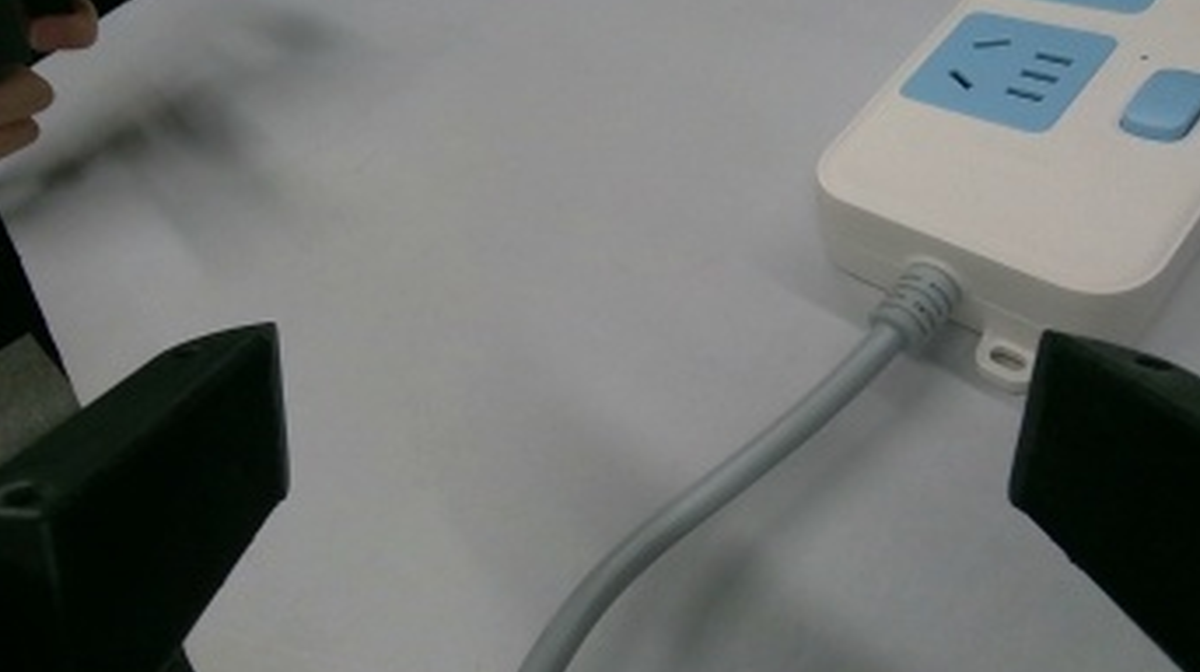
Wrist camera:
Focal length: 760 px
1. Can you tell how far the blue switch at pixel (1173, 96) is from the camera? In millimetres, please. Answer in a sentence.
In this image, the depth of the blue switch at pixel (1173, 96) is roughly 151 millimetres.
2. How wide is the blue switch at pixel (1173, 96), for grasping purposes? In millimetres, please. Answer in a sentence.
The blue switch at pixel (1173, 96) measures 11 millimetres across.
